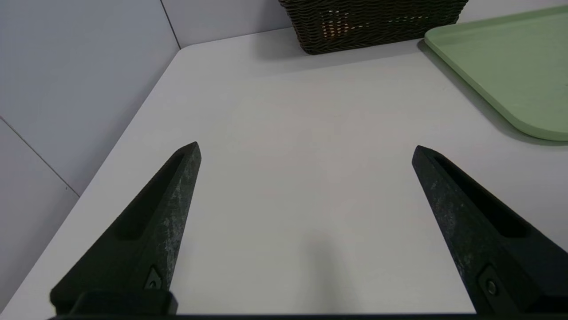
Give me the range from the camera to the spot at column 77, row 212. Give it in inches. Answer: 10.8
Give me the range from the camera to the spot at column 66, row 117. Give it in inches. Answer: 11.9
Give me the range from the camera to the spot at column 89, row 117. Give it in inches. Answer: 13.3
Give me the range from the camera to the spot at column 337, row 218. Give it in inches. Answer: 8.6
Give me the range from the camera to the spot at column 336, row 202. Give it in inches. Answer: 9.1
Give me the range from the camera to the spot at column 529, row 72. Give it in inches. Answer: 12.4
